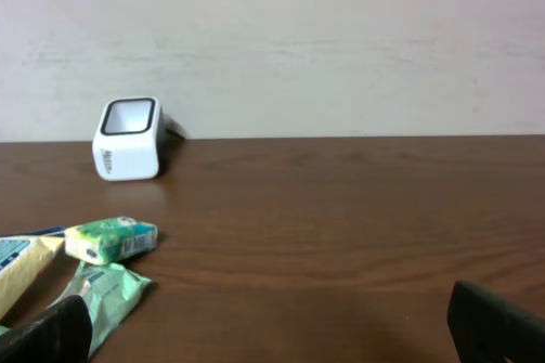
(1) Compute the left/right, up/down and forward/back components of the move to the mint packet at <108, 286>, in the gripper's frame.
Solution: In the end effector's own frame, reaching the mint packet at <108, 286> takes a move of 12.6 cm left, 11.8 cm down and 15.7 cm forward.
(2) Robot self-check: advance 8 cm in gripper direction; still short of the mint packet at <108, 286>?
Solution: yes
